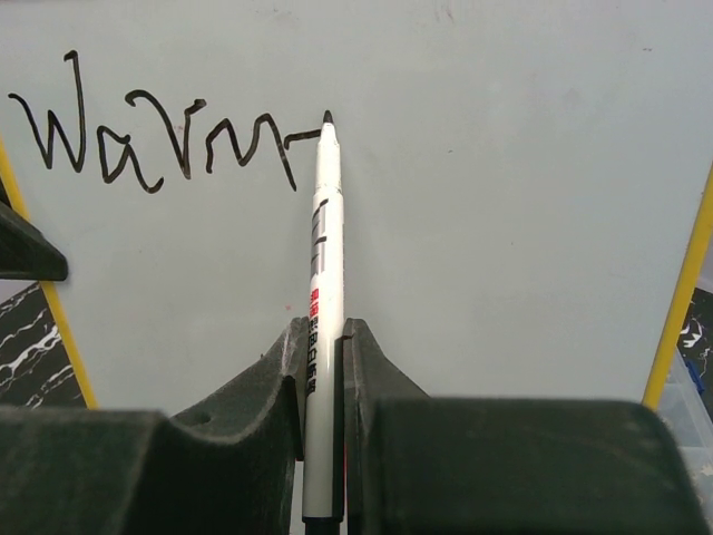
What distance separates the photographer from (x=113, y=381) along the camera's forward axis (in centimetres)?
24.7

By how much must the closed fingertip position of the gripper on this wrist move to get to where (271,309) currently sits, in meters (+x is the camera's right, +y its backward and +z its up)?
(-0.029, -0.064, 0.001)

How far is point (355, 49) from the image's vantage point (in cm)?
16.1

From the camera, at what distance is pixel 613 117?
0.157 meters

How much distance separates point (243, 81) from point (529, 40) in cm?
9.7

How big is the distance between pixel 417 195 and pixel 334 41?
6.0cm

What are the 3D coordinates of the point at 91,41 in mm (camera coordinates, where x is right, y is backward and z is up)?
(-96, -173, 81)

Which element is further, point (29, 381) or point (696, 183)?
point (29, 381)

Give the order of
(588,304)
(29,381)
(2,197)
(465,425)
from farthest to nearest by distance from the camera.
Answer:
1. (29,381)
2. (2,197)
3. (588,304)
4. (465,425)

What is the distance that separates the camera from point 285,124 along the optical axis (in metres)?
0.176

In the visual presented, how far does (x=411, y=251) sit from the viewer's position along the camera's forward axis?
0.190 m

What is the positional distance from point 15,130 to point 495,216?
19.4cm

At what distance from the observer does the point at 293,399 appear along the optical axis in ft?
0.311

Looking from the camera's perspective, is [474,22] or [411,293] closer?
[474,22]

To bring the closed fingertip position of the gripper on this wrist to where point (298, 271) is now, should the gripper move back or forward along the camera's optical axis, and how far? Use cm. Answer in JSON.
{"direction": "forward", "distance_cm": 5.4}

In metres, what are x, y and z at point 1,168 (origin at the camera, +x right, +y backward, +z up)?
(-0.151, -0.202, 0.042)

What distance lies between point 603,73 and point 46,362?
20.93 inches

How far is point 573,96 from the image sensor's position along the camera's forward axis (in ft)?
0.512

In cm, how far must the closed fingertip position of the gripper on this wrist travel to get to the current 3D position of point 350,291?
5.5

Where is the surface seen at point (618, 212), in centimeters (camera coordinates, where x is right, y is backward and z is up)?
(9.2, -17.0, 1.9)

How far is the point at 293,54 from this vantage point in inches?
6.47

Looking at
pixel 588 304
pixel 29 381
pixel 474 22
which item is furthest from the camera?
pixel 29 381

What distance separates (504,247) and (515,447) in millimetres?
159

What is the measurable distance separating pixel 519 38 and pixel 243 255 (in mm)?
130

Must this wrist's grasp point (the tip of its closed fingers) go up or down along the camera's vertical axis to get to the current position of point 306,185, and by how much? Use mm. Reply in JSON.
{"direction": "up", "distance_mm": 50}

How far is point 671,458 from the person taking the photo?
0.104 ft

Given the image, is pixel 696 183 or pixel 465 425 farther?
pixel 696 183
